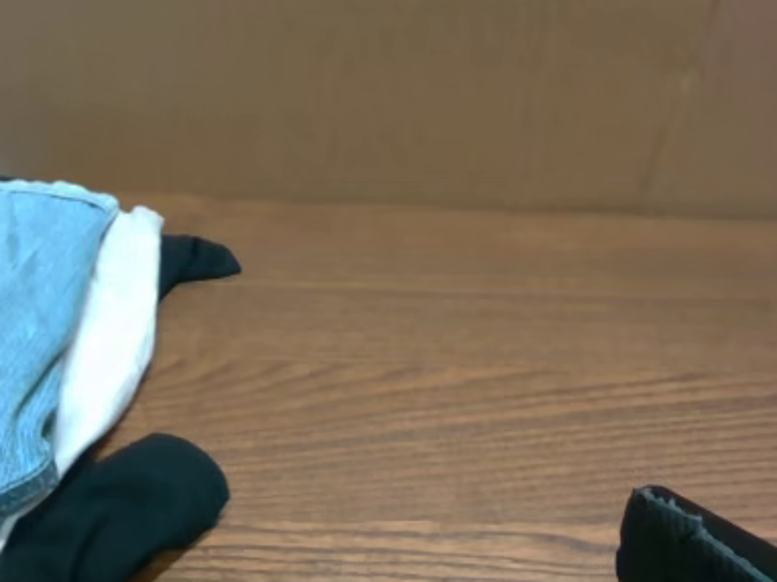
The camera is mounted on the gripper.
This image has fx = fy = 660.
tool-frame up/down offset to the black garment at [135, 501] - Down 13 centimetres.
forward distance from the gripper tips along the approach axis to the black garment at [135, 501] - 13 centimetres.
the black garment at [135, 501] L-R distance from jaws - Left 7 centimetres.
